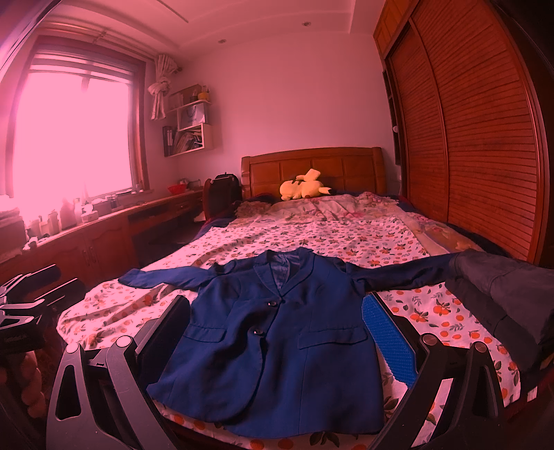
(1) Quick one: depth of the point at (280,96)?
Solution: The estimated depth of the point at (280,96) from the camera is 1.97 metres.
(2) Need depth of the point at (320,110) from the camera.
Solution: The distance from the camera to the point at (320,110) is 1.94 metres.
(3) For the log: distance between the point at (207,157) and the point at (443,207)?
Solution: The distance from the point at (207,157) to the point at (443,207) is 2.39 metres.
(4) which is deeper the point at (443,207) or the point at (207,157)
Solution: Looking at the point at (443,207) and the point at (207,157), the one further back is the point at (207,157).
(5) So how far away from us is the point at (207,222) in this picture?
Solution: In this image, the depth of the point at (207,222) is roughly 1.54 metres.
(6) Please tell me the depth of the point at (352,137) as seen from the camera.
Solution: The depth of the point at (352,137) is 1.96 metres.
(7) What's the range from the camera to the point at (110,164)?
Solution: From the viewpoint of this photo, the point at (110,164) is 1.50 metres away.
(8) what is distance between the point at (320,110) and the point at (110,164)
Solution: Between the point at (320,110) and the point at (110,164), the distance is 2.21 metres.
